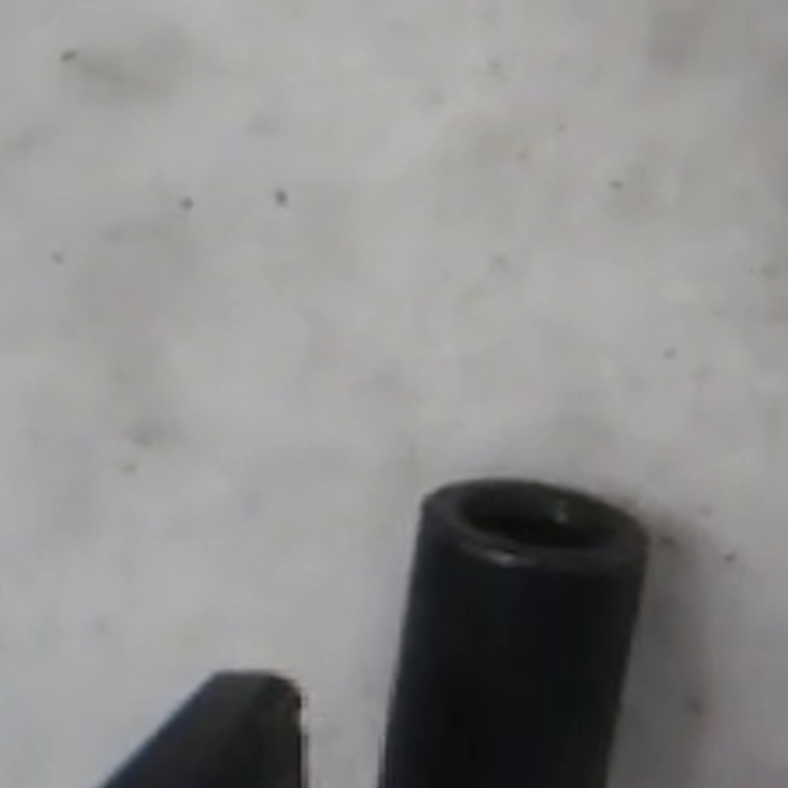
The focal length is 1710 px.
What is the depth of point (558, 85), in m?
0.13
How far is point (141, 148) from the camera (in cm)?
14.0
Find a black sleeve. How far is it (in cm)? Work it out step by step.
Position in the image: (506, 733)
Endpoints: (391, 709), (615, 747)
Size in the image = sqrt((615 - 391)**2 + (747 - 709)**2) = 227 px
Actual size ~ 1.8 cm
Depth = focal length * actual size / size in the image = 1710 * 1.8 / 227 = 13.6 cm
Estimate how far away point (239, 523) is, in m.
0.14
